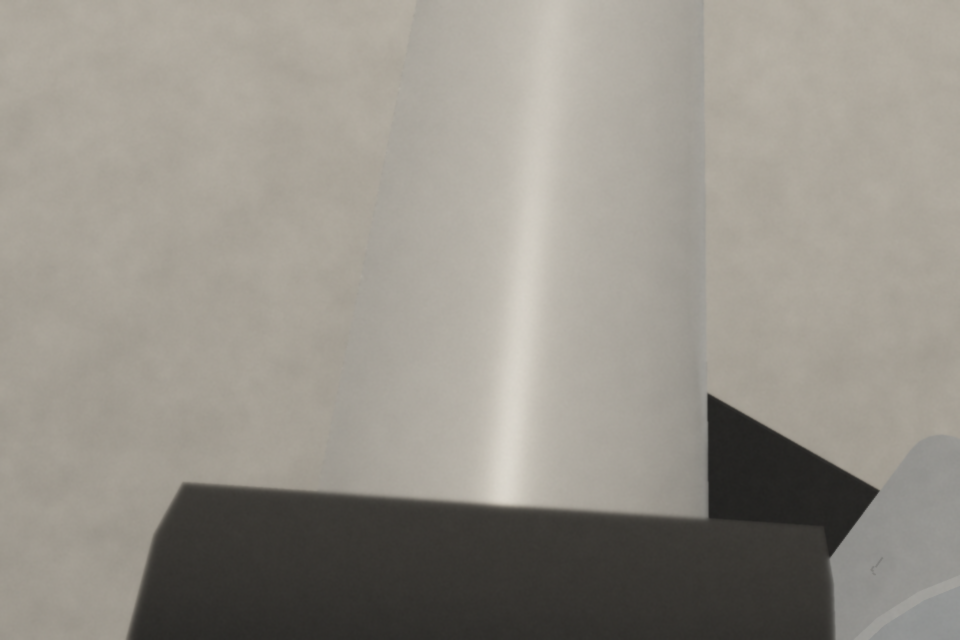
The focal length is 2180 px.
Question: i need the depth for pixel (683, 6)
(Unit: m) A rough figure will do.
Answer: approx. 0.4 meters

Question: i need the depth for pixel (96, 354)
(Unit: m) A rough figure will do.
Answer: approx. 1.7 meters

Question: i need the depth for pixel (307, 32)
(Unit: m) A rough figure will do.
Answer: approx. 1.8 meters

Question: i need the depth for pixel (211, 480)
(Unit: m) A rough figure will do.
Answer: approx. 1.7 meters

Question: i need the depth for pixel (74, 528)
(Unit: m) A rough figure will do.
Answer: approx. 1.7 meters

